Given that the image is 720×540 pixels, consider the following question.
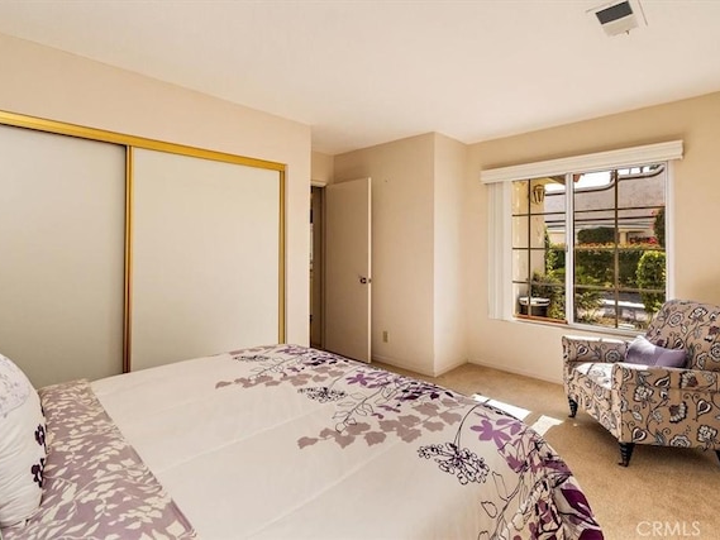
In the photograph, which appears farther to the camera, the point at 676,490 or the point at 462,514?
the point at 676,490

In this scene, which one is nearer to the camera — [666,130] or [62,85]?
[62,85]

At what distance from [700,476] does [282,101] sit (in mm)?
3563

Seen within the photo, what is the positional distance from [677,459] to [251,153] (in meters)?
3.53

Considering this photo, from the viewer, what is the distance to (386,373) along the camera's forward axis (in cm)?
168

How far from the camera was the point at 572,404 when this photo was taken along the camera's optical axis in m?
2.72

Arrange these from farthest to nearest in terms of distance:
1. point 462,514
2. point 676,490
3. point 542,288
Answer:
point 542,288 → point 676,490 → point 462,514

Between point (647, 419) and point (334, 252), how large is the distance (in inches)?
124

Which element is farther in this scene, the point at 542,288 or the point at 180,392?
the point at 542,288

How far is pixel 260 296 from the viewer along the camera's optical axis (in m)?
3.15

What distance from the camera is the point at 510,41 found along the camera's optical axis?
6.77 feet

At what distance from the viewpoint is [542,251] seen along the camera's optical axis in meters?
3.70

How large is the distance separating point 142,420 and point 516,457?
119 cm

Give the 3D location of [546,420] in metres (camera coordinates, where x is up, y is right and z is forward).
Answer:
(-1.10, 1.36, 2.71)

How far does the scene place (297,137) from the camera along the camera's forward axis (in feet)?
10.9

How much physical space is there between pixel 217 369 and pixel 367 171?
297cm

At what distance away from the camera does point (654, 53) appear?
2.18 m

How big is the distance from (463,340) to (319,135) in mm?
2639

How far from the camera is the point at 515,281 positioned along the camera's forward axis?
3.88m

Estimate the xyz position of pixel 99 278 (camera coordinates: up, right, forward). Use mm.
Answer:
(-55, -1656, 2407)

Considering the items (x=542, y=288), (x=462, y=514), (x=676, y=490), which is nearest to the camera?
(x=462, y=514)

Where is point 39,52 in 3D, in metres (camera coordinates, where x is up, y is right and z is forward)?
(1.23, -1.81, 2.15)

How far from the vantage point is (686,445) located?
204 centimetres
